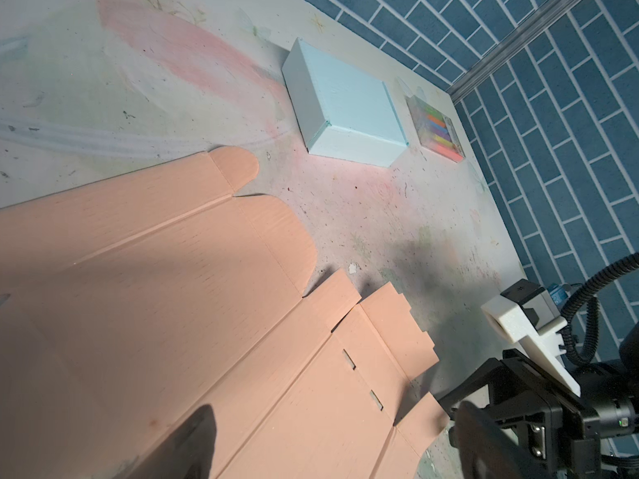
[request] How far laterally do the gripper fingers have to travel to be aligned with the paper box at (156, 319)?
a. right 11.0 centimeters
b. left 11.0 centimeters
[reply] b
[request] gripper pushed 19 centimeters where it points... still short of the paper box at (156, 319)?
a. No
b. Yes
[reply] a
